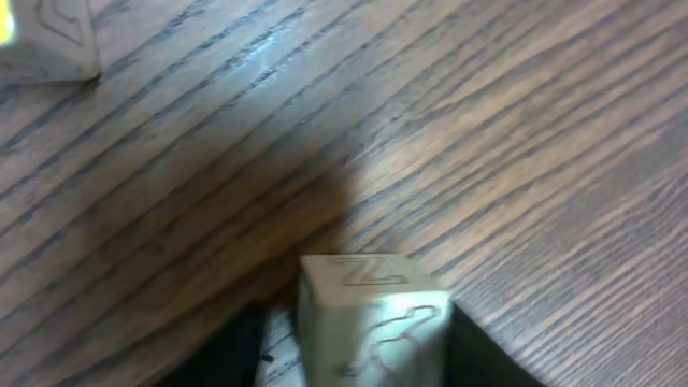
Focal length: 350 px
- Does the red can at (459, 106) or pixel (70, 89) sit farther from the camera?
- There isn't a red can in this view.
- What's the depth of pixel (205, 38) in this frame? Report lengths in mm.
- Approximately 87 mm
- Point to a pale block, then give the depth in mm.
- (371, 306), 79 mm
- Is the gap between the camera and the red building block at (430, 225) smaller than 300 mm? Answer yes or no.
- This photo doesn't show any red building block.
